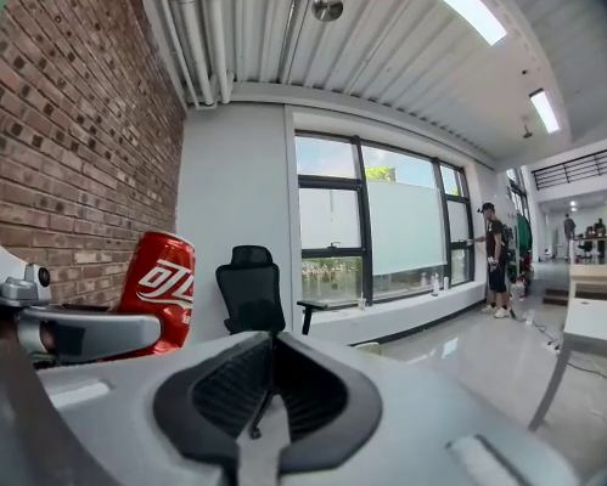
So how far away from us is point [175, 156] in this picture? Use metres. Return JSON. -> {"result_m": 1.28}
Checking: how far is point [352, 335] from my camera right now? Use metres. Return JSON. -> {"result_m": 1.79}
Of the two, point [113, 237] and the can at pixel [157, 290], which one is farther back? Return JSON. -> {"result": "point [113, 237]"}
